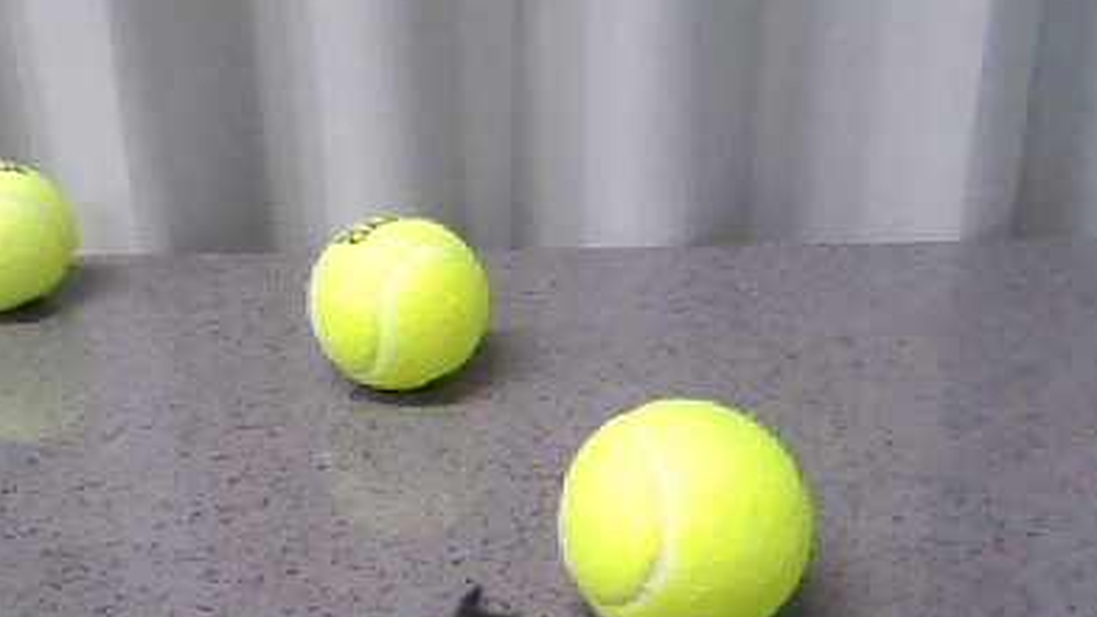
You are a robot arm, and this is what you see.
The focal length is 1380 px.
**Along the image's horizontal, which way should someone push the tennis ball near (683, 528) to move it toward the yellow ball near (396, 295), left or right?
(A) right
(B) left**
B

**If the yellow ball near (396, 295) is handed over to where the tennis ball near (683, 528) sits, which way does it travel in the image, left or right?
(A) right
(B) left**
A

**In top-left-origin pixel coordinates, is the y of the yellow ball near (396, 295) minus the y of the tennis ball near (683, 528) negative or positive?
(A) positive
(B) negative**
B

